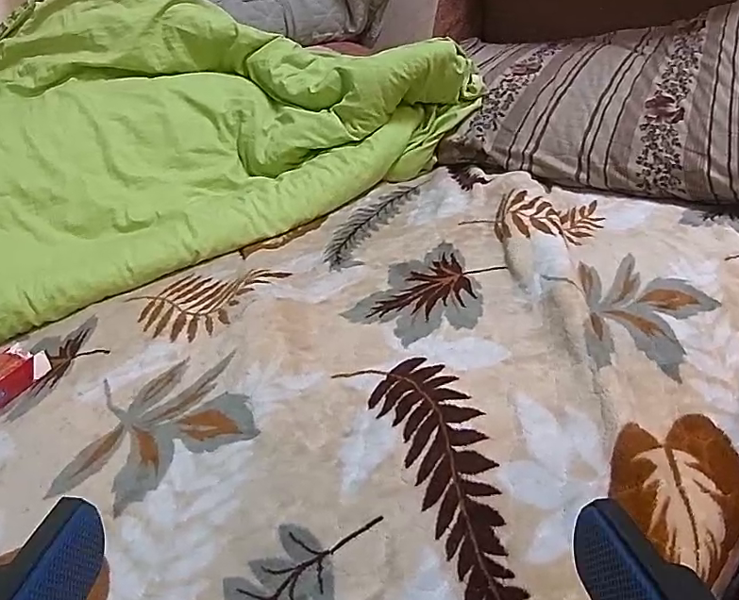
Prompt: farther from camera: point (308,242) than point (360,46)? Return a boolean.
Response: false

Prompt: Of point (480,384) and point (146,365), is the latter farther from the camera? Return a boolean.
Response: true

Prompt: Which is more close to camera, point (714,274) or point (170,262)?
Response: point (714,274)

Prompt: How far away does point (565,589) sit from the point where this was shot, in inches? Just the number.
Response: 9.0

Prompt: Let me check the distance from point (565,589) to point (480,384). (Unit: inches) Just the number.
Response: 6.1

Prompt: What is the true 3D distance from point (308,242) to point (146,365), in inches? Just the number.
Response: 9.9

